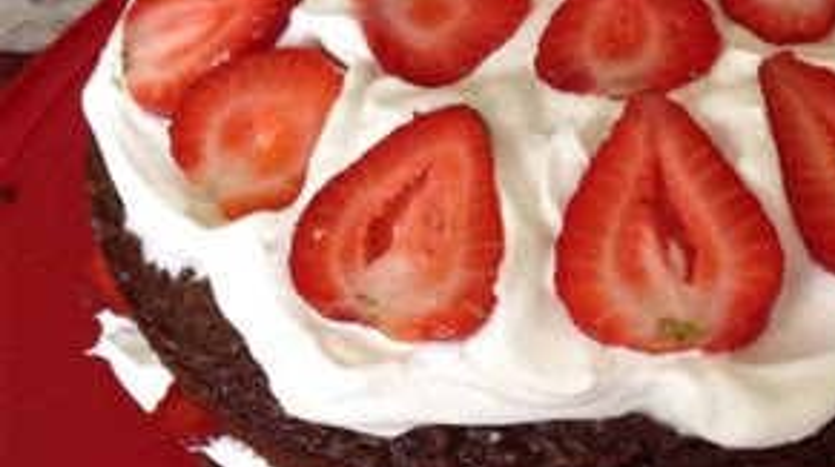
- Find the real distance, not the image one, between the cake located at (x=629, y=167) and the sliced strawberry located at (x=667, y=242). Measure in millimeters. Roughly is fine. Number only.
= 18
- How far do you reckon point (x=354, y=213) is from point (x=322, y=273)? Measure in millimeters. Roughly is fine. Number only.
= 14
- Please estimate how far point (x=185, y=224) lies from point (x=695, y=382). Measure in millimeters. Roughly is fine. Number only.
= 116
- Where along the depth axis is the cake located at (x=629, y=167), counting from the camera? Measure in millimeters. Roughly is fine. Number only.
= 598
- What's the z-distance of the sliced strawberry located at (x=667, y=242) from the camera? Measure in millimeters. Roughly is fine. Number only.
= 592
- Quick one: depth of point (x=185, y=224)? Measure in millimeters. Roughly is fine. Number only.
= 619
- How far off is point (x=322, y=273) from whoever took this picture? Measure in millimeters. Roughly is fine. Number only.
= 596
